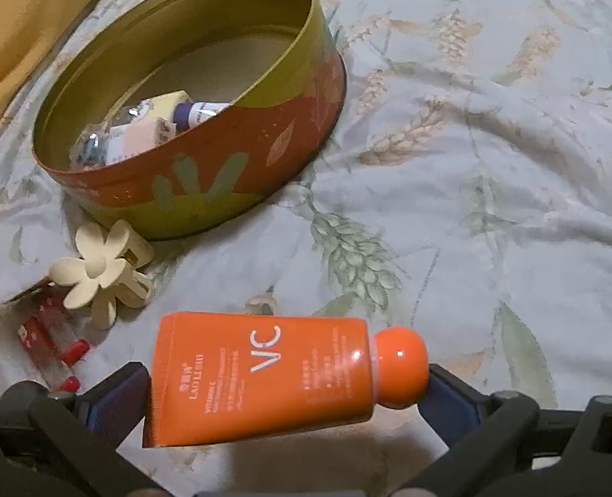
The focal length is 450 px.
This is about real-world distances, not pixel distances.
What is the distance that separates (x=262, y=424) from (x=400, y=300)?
0.137 metres

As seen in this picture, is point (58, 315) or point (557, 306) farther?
point (58, 315)

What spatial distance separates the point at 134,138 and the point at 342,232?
170 mm

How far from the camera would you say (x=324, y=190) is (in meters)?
0.291

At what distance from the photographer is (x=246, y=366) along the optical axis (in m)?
0.117

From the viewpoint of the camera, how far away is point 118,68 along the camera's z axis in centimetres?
43.0

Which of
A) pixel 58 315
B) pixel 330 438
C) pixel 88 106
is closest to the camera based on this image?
pixel 330 438

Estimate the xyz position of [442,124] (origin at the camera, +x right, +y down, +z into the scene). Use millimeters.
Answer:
(90, -81, 283)

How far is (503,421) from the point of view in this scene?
0.251 ft

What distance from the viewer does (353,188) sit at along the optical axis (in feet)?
0.930

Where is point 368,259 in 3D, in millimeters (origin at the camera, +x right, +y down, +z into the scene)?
(35, 6, 254)

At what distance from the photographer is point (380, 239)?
0.849 feet

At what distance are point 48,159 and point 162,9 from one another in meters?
0.201

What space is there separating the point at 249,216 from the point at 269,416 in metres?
0.204

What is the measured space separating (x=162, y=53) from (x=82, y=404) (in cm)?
45.2

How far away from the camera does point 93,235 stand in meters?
0.304

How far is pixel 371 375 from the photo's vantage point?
118 millimetres

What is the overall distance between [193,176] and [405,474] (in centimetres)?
20.6

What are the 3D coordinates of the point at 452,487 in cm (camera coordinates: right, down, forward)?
(2.3, 3.6, 6.0)

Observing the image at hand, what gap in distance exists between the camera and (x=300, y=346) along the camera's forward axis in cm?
12.2

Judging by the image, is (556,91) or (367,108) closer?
(556,91)

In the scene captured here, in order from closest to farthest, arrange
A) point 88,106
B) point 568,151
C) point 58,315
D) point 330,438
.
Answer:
1. point 330,438
2. point 568,151
3. point 58,315
4. point 88,106

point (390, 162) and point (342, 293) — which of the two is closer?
point (342, 293)
